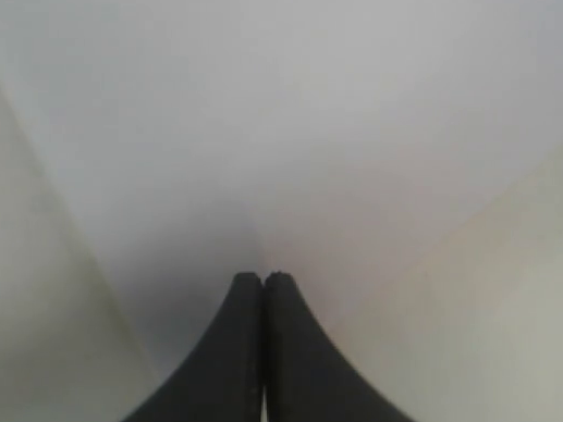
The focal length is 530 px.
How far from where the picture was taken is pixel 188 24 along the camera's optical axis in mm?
131

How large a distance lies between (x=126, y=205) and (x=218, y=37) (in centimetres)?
5.0

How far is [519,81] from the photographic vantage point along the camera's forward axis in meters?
0.20

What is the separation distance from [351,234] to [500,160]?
0.07 meters

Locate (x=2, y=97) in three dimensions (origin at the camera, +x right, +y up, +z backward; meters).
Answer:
(-0.058, 0.024, -0.108)

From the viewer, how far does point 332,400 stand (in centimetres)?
7.3

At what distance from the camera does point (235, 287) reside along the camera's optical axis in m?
0.11

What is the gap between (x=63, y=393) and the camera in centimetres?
10.7

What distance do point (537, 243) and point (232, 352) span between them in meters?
0.14

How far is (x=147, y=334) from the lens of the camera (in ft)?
0.38

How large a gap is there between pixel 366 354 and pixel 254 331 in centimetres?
6.1

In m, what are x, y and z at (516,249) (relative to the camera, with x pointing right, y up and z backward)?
(0.076, -0.012, -0.181)

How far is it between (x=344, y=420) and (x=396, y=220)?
0.312ft

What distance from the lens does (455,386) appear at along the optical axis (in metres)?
0.16

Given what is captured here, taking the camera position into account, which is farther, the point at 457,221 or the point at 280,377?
the point at 457,221

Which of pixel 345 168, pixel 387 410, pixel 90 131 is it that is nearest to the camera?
pixel 387 410

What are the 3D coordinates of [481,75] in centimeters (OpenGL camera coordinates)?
(6.8, 4.7, -18.5)

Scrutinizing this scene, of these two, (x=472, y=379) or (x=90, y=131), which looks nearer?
(x=90, y=131)

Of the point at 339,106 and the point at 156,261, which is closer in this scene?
the point at 156,261

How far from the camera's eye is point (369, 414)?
70 millimetres

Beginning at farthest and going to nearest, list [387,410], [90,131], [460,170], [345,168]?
1. [460,170]
2. [345,168]
3. [90,131]
4. [387,410]

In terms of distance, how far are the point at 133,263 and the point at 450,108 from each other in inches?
4.49

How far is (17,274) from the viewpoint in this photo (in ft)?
0.35
